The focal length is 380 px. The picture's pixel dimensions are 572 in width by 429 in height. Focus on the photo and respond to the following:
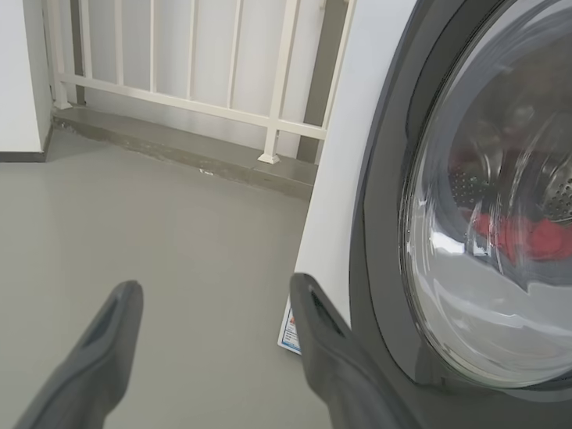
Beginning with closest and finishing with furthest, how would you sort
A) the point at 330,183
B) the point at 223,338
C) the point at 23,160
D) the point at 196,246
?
the point at 330,183 < the point at 223,338 < the point at 196,246 < the point at 23,160

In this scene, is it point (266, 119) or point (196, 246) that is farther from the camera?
point (266, 119)

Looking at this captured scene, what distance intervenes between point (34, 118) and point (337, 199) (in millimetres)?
1225

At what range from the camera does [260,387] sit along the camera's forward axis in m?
0.641

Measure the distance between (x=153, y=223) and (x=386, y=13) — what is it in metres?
0.791

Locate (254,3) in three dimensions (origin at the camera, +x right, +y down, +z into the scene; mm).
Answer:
(-96, -634, 1152)

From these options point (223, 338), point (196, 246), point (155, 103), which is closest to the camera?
point (223, 338)

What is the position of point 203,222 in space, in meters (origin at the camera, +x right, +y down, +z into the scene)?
(-0.240, 0.023, 1.096)

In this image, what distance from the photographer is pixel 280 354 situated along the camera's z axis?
2.350ft

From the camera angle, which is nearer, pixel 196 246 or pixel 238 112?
pixel 196 246

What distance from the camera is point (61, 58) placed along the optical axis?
55.71 inches

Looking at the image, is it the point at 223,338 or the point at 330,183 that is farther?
the point at 223,338

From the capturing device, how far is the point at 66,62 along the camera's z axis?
56.72 inches

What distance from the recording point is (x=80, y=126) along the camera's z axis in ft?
4.857

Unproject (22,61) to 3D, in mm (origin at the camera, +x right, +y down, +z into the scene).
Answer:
(-881, -519, 1165)

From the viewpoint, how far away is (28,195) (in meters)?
1.035

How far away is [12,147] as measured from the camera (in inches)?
49.42

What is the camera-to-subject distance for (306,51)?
3.875 ft

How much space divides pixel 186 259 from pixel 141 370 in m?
0.339

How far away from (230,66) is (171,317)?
86.8 centimetres

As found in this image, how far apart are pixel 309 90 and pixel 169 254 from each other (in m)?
0.686

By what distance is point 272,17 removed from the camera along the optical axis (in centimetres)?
115.7

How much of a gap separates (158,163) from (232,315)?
0.857 m
